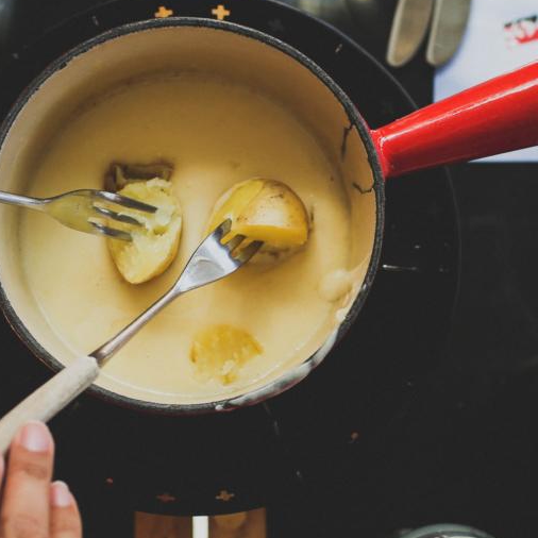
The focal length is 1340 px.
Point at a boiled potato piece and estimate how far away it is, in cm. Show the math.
Position in the image: (152, 233)
Edges: (136, 284), (162, 179)
Span in the image = √((162 - 136)² + (284 - 179)²) = 108 px
True span ≈ 5.0 cm
Distance from the camera = focal length · true span / span in the image = 1340 · 5.0 / 108 = 62.0 cm
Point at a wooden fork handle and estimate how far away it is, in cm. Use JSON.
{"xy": [16, 419], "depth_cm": 51.1}
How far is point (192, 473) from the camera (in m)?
0.62
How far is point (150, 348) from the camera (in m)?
0.62
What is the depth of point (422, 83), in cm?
69.6
